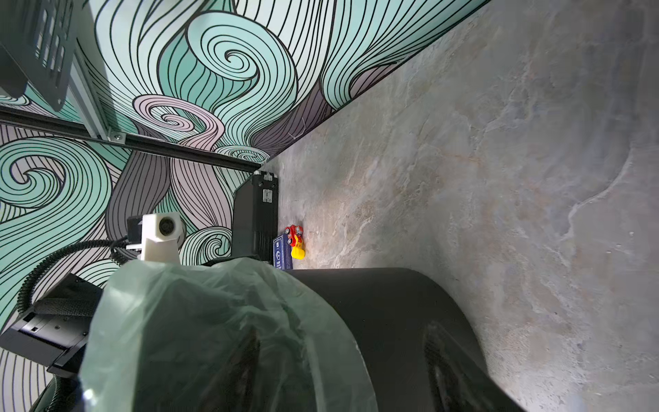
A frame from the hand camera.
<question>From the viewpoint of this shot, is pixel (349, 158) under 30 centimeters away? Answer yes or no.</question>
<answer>no</answer>
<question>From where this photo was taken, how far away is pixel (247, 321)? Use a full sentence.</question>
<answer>From where the picture was taken, pixel (247, 321) is about 10.9 centimeters away.</answer>
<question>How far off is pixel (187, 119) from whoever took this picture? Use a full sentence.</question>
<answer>In camera coordinates, pixel (187, 119) has a depth of 56.0 centimeters.</answer>
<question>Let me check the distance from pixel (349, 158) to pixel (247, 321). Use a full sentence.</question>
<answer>The Euclidean distance from pixel (349, 158) to pixel (247, 321) measures 31.7 centimeters.</answer>
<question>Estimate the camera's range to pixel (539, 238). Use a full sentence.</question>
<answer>From the look of it, pixel (539, 238) is 19.2 centimeters from the camera.</answer>
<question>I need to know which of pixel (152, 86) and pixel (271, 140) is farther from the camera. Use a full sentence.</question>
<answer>As for pixel (152, 86) and pixel (271, 140), the farther away is pixel (271, 140).</answer>
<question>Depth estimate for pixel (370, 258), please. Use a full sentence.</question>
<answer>Pixel (370, 258) sits 33.0 centimeters from the camera.</answer>
